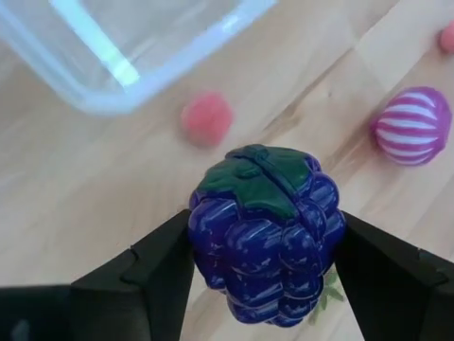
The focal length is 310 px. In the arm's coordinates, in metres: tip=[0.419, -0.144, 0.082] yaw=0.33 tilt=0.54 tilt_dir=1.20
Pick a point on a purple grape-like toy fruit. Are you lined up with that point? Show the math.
Purple grape-like toy fruit: at (265, 232)
Going straight down, the gripper lands at: (268, 226)
Gap right in the picture ≈ -0.016 m
Gap up in the picture ≈ 0.002 m
Picture right, in the arm's axes = (cos(yaw), sin(yaw)) = (cos(0.33), sin(0.33)) = (0.946, 0.324)
Picture up, in the arm's axes = (-sin(yaw), cos(yaw)) = (-0.324, 0.946)
Move = gap right × picture right + gap up × picture up = -0.016 × (0.946, 0.324) + 0.002 × (-0.324, 0.946) = (-0.016, -0.003) m
New position = tip + move = (0.419, -0.144) + (-0.016, -0.003) = (0.403, -0.147) m
Length of the move = √((-0.016)² + (-0.003)²) = 0.016 m
Lined up (within 0.02 m)? 0.016 < 0.02, so yes
